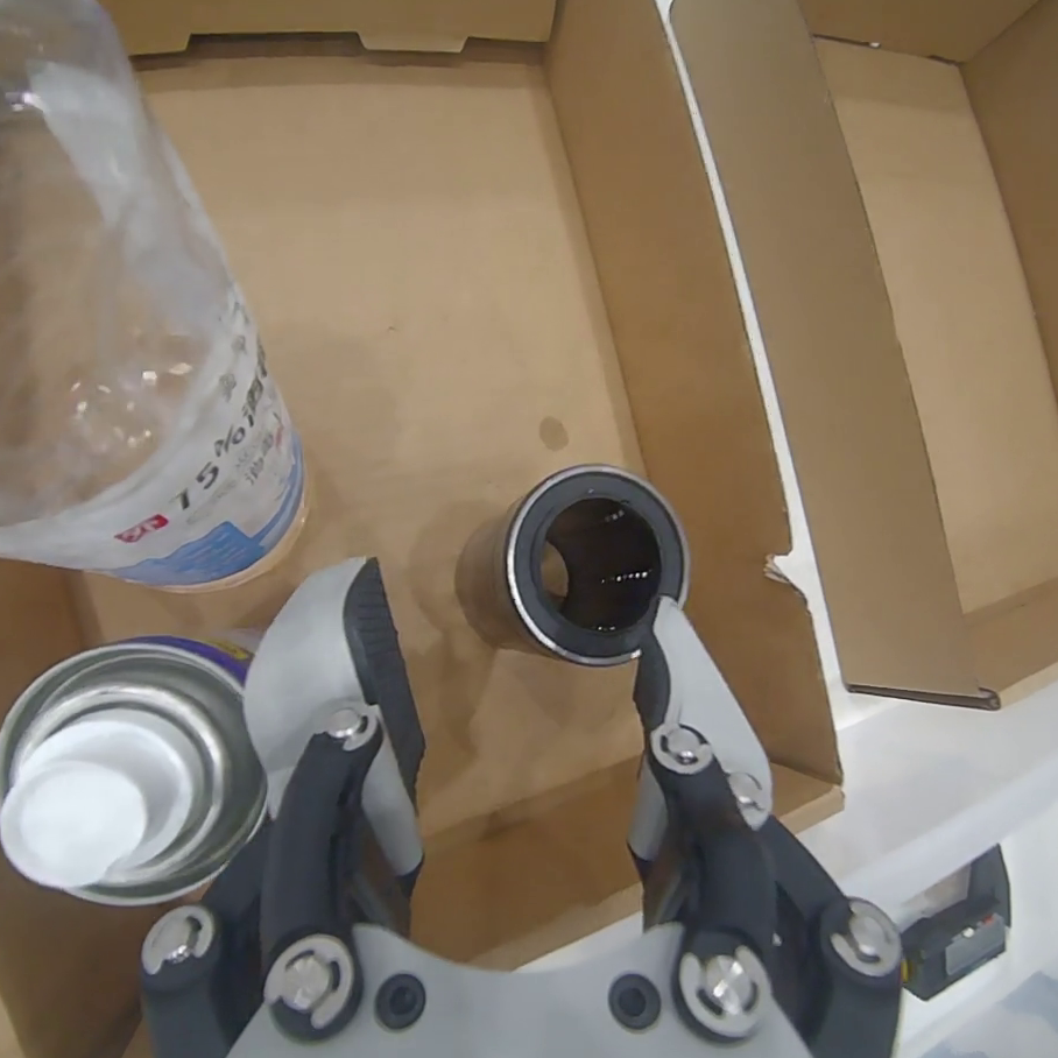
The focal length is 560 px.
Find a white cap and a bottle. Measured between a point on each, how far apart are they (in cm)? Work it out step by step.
White cap: pixel (100, 798), depth ≈ 6.9 cm
Bottle: pixel (22, 353), depth ≈ 5.1 cm
Difference in the image plane ≈ 4.9 cm
Depth difference = 6.9 − 5.1 = 1.8 cm
Total distance = √(difference in the image plane² + depth difference²) = √(4.9² + 1.8²) = 5.2 cm
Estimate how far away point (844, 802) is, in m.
0.167
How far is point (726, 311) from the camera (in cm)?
16.4
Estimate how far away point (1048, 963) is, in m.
0.294
